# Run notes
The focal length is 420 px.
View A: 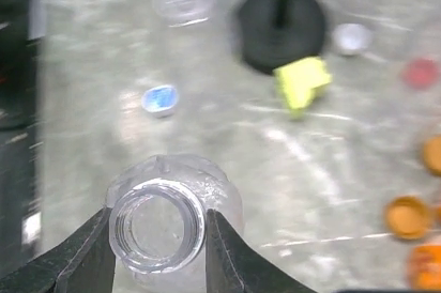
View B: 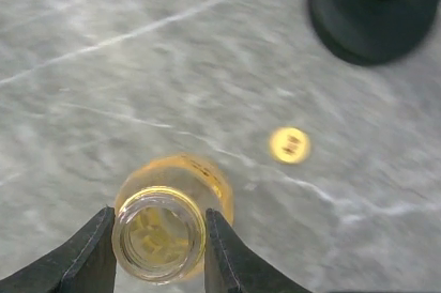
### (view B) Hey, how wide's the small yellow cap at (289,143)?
A gripper closing on the small yellow cap at (289,143) needs an opening of about 3.6 cm.

